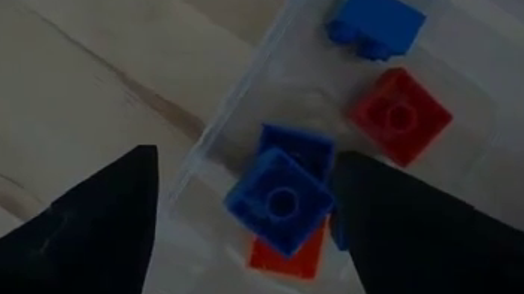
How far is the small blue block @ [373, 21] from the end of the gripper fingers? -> 11.8 centimeters
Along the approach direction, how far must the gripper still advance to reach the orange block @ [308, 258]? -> 8.1 centimeters
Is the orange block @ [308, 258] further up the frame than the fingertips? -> No
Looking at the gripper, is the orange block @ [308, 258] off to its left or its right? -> Right
